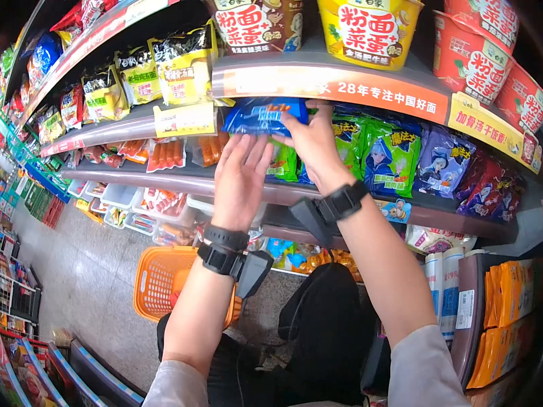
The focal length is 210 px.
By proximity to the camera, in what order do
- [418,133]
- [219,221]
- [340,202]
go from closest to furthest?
[340,202] < [219,221] < [418,133]

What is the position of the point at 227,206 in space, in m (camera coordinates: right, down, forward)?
(-0.058, 0.004, 0.273)

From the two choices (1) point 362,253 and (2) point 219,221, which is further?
(2) point 219,221

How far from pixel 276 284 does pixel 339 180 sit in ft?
2.522

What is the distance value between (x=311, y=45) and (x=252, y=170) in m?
0.225

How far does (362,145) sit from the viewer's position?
368mm

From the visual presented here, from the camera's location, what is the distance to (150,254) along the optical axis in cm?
74.6

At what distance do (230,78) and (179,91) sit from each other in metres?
0.117

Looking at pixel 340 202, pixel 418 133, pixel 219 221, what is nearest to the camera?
pixel 340 202

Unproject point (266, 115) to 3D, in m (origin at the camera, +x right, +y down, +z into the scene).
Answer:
(-0.007, -0.141, 0.317)

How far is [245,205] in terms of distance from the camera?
0.941 feet

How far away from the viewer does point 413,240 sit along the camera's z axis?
50.4 cm

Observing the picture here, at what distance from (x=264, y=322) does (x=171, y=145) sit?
0.794m

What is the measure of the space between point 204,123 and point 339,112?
25.0cm

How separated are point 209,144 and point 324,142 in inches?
13.43

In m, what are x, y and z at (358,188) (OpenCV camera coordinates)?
(0.103, -0.018, 0.233)

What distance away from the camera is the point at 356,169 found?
398mm

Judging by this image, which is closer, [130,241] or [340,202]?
[340,202]

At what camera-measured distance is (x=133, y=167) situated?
1.892 feet

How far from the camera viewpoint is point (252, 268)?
10.37 inches

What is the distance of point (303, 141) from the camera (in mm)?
257

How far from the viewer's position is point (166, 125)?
0.332m
